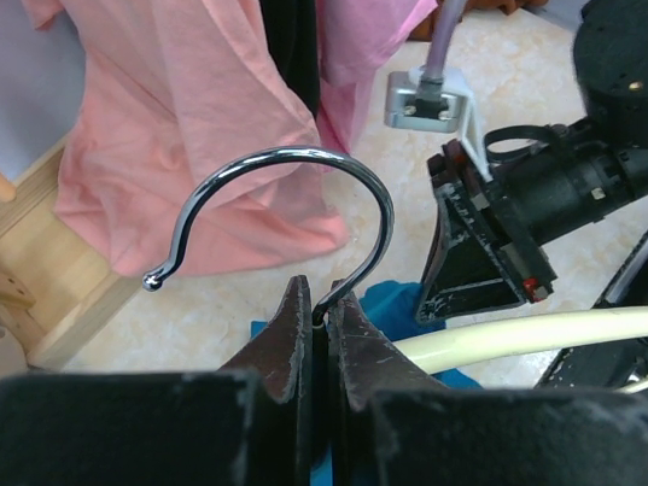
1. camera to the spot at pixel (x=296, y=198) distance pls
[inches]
Roughly 19.9 inches.
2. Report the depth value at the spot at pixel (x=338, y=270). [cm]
Roughly 59.5 centimetres.
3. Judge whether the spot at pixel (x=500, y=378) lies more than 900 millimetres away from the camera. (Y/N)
N.
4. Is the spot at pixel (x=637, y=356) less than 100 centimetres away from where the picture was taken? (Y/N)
Y.
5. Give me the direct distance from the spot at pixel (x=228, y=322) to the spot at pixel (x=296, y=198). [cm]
Roughly 19.1 centimetres.
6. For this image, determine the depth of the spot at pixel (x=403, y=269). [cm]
Roughly 58.4 centimetres.
